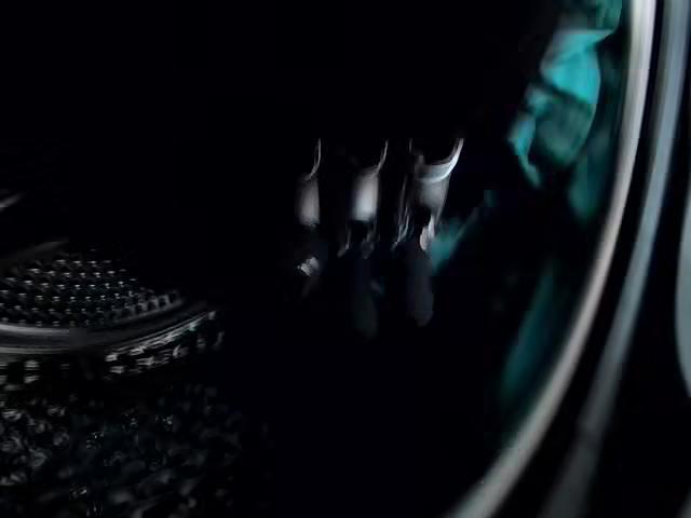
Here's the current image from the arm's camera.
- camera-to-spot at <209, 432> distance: 9 cm
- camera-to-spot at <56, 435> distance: 8 cm
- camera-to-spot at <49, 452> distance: 8 cm
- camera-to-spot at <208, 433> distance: 9 cm
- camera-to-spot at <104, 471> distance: 8 cm
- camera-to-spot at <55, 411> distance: 9 cm
